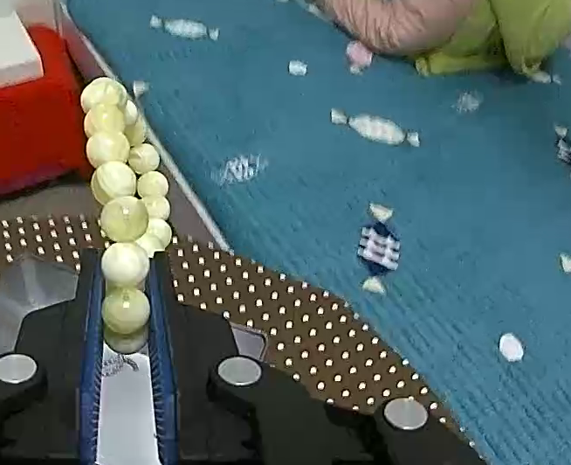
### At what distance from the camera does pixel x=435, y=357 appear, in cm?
67.5 centimeters

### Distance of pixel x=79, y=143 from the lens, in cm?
124.7 centimeters

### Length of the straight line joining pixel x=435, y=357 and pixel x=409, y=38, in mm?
711 millimeters

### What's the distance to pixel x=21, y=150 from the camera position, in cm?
115.9 centimeters

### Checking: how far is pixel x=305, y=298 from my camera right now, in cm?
36.6 centimeters

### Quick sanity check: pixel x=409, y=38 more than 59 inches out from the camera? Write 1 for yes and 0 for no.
0

